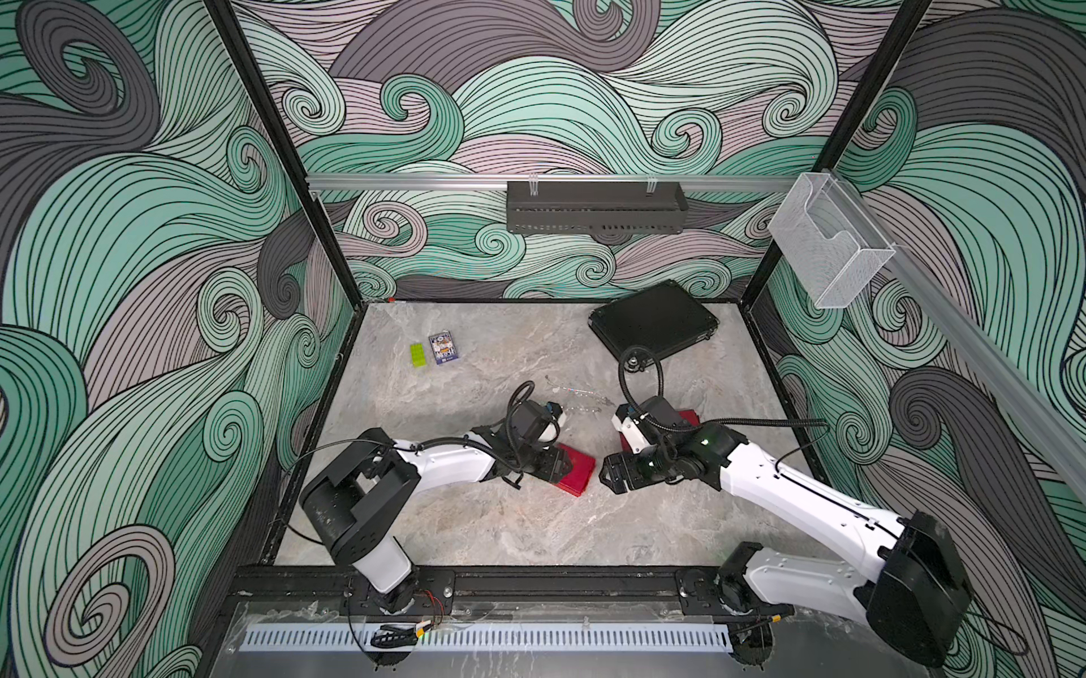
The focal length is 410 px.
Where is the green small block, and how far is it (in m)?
(417, 350), 1.096 m
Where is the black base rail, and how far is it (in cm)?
(500, 592), 76.0 cm
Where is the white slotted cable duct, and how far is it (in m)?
(586, 637), 0.710 m
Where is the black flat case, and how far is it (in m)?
(640, 325), 1.123 m
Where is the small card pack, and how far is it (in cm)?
(443, 348), 110.4 cm
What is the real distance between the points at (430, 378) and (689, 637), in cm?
76.0
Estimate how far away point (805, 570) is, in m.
0.556
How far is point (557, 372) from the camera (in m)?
1.074
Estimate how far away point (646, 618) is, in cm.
72.3
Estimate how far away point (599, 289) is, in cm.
125.0
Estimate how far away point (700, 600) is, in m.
0.735
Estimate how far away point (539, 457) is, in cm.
77.4
